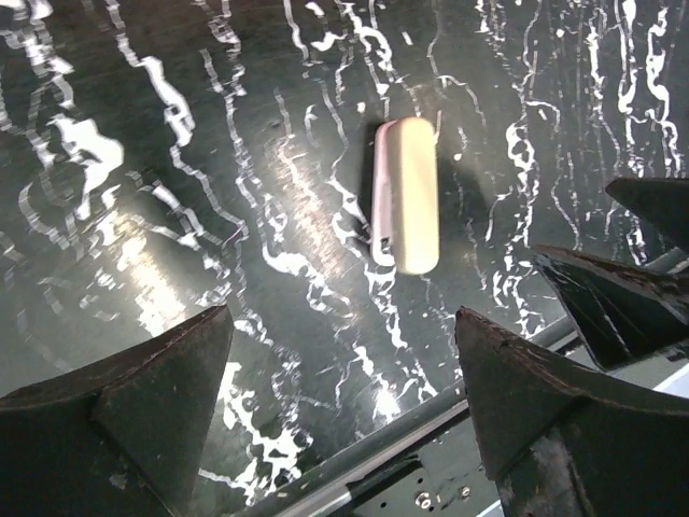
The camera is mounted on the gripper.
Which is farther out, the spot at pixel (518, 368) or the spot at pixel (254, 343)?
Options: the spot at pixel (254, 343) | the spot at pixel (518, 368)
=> the spot at pixel (254, 343)
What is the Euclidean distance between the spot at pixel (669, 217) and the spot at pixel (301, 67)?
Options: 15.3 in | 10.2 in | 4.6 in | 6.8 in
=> 10.2 in
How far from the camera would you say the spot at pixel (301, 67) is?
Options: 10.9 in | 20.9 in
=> 10.9 in
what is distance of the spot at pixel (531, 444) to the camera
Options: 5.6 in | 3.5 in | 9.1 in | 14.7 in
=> 3.5 in
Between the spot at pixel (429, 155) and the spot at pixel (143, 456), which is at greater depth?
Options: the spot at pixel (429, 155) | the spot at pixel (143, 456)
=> the spot at pixel (429, 155)
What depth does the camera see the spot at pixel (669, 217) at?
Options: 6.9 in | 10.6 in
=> 10.6 in
